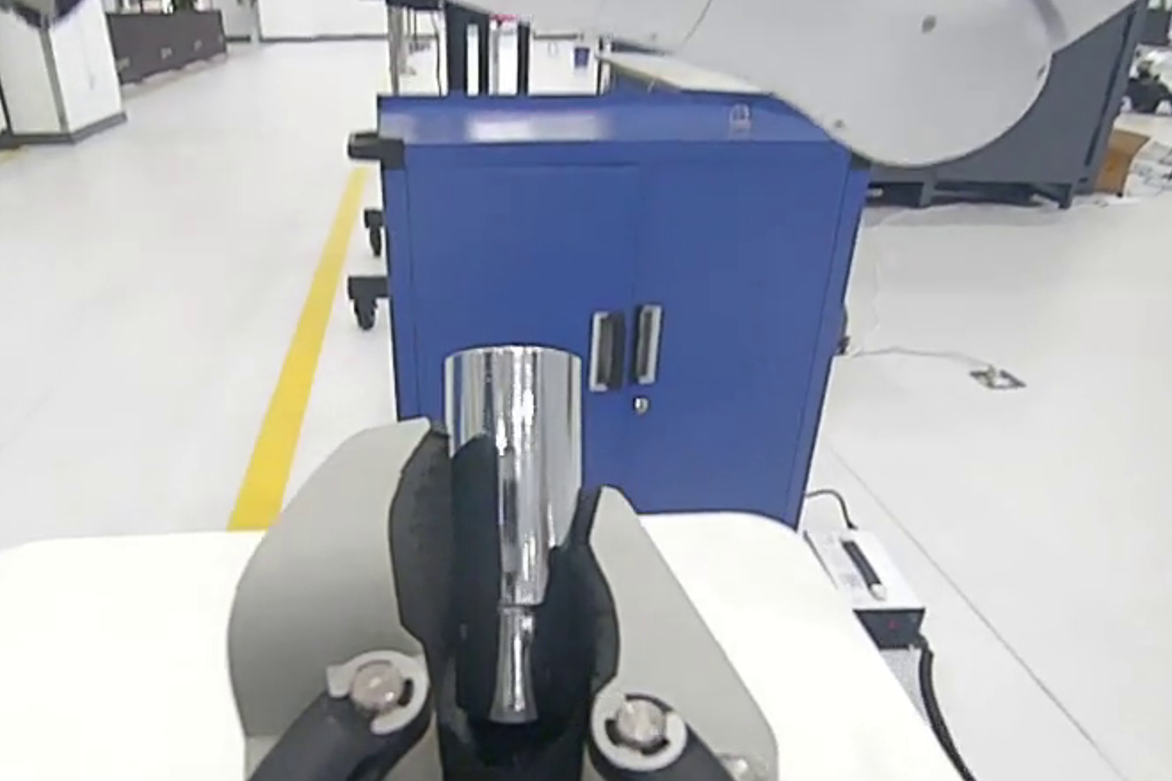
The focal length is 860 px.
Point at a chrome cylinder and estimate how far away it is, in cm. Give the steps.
Position in the image: (516, 402)
Endpoints: (513, 347), (513, 723)
Size in the image = 723 − 347 = 376 px
Real size ≈ 5.0 cm
Distance = focal length × real size / size in the image = 860 × 5.0 / 376 = 11.4 cm
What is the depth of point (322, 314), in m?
2.81
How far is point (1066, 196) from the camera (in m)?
4.34
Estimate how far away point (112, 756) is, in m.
0.45
